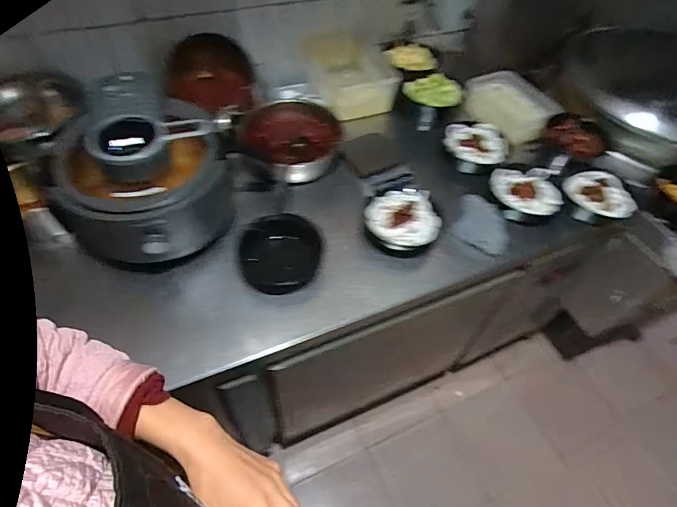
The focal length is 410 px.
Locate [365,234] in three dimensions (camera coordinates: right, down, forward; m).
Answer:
(0.059, -0.042, 0.904)

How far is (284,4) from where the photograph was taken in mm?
1021

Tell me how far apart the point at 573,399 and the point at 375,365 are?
0.84 m

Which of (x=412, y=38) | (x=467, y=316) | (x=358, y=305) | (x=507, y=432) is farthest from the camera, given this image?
(x=507, y=432)

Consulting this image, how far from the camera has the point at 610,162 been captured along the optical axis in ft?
3.45

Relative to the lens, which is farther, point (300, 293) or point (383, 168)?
point (383, 168)

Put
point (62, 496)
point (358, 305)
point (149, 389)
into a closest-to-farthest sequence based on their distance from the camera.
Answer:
1. point (62, 496)
2. point (149, 389)
3. point (358, 305)

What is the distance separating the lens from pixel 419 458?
1.41 meters

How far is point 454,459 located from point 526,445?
25.5 cm

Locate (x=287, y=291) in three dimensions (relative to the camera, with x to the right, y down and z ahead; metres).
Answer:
(-0.099, 0.075, 0.807)

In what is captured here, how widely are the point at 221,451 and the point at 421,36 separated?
129.3 centimetres

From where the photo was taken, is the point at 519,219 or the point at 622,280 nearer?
the point at 519,219

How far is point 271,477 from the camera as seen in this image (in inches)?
16.72

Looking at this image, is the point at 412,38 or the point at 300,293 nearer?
the point at 300,293

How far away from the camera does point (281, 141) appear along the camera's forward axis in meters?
1.01

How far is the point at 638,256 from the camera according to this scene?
1.08 meters

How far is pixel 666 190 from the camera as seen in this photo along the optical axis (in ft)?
3.47

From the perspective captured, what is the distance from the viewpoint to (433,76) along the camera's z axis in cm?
110.0

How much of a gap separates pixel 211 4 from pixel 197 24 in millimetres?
104

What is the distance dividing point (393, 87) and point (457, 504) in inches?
51.68

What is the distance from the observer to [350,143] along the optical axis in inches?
38.93

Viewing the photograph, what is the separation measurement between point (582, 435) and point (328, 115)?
1.39 meters

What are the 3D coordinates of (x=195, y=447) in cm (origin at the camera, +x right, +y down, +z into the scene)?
(-14.4, 19.6, 41.8)
